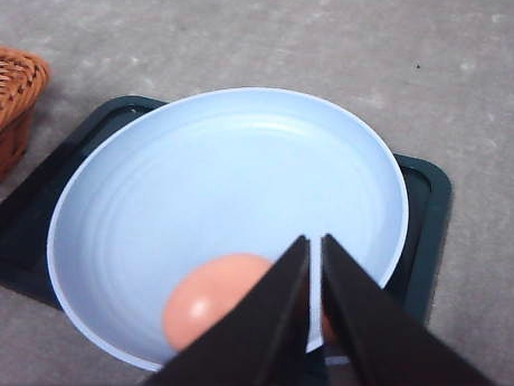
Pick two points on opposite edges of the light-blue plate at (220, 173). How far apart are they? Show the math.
True span ≈ 19.5 cm
Edge pixels: (51, 278), (389, 152)
Span in pixels = √((389 - 51)² + (278 - 152)²) = 361 px
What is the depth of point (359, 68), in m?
0.422
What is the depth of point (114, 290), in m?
0.271
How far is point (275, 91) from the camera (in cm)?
35.4
